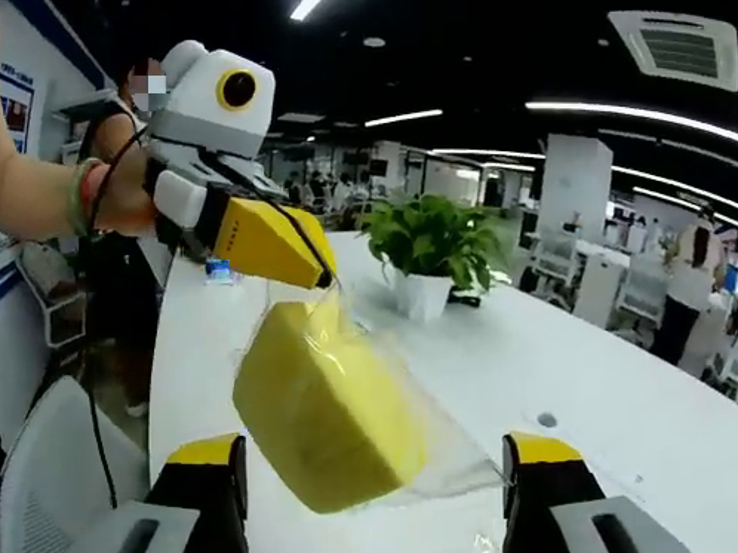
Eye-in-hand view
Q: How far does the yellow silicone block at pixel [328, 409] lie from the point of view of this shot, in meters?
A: About 0.105 m.
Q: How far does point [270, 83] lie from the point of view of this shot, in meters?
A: About 0.173 m.
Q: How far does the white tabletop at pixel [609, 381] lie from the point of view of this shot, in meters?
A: About 0.535 m.
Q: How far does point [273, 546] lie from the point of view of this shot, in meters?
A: About 0.228 m.
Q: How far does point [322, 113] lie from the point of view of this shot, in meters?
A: About 5.453 m.
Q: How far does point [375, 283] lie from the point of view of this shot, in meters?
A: About 1.073 m.
